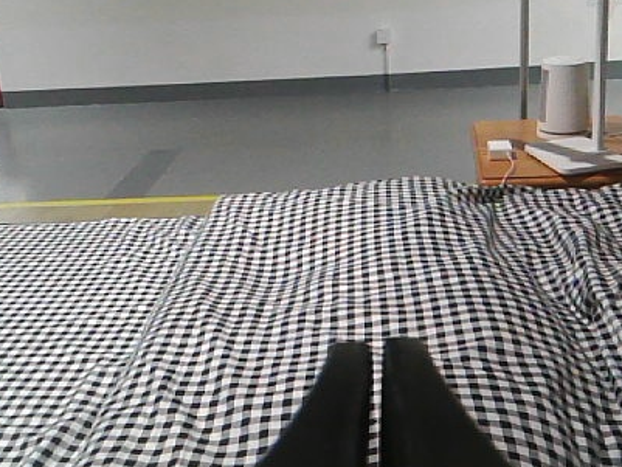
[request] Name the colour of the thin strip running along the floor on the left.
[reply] Yellow
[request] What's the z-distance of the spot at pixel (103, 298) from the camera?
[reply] I'd estimate 1.25 m.
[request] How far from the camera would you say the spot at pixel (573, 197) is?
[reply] Roughly 1.38 m from the viewpoint.
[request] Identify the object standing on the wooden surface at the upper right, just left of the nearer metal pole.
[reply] A white cylindrical device
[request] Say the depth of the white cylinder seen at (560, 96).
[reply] The depth is 1.78 m.
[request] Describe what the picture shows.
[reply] A black and white checked cloth covers a surface in front of dark gripper fingers, with a grey floor, a white wall and a wooden surface holding a white cylindrical object behind it.
